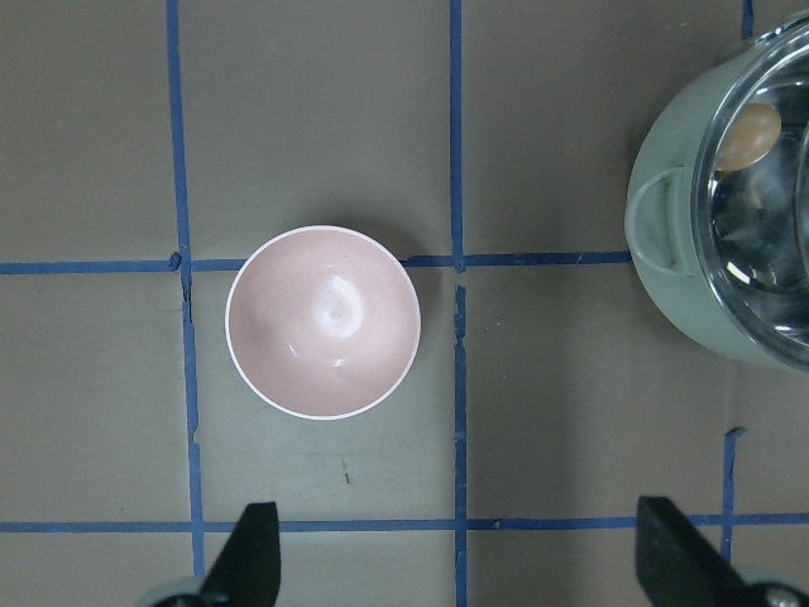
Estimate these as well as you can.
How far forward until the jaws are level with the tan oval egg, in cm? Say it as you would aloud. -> Twenty-nine centimetres.
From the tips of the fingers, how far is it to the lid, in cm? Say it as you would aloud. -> Forty-three centimetres.
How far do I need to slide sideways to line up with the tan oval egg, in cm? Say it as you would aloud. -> Right: twenty-four centimetres.
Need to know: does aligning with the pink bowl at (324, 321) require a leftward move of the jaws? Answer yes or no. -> Yes.
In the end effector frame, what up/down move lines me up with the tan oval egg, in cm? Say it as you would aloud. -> Up: fifteen centimetres.
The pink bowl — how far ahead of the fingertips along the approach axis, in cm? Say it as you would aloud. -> Thirty-five centimetres.
